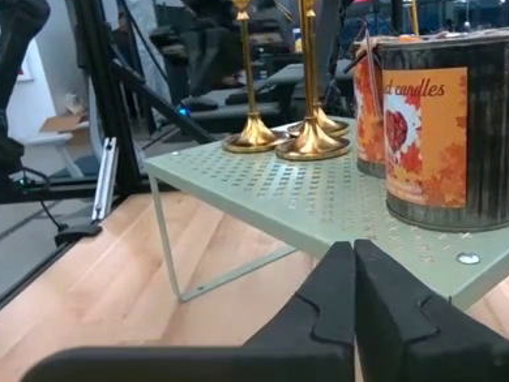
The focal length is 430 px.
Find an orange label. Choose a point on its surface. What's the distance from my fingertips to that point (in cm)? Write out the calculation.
Where the fingertips would meet: at (356, 258), depth ≈ 10.9 cm
Orange label: at (424, 98), depth ≈ 17.1 cm
Ahead = object depth − fingertip depth = 17.1 − 10.9 = 6.2 cm
Right of the fingertips ≈ 3.4 cm
Down from the fingertips ≈ -5.4 cm
Distance = √(ahead² + right² + down²) = √(6.2² + 3.4² + (-5.4)²) = 8.9 cm
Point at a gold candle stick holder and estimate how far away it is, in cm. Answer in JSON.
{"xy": [256, 140], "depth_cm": 39.5}
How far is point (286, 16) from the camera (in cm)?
45.4
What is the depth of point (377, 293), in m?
0.08
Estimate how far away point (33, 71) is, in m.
3.20
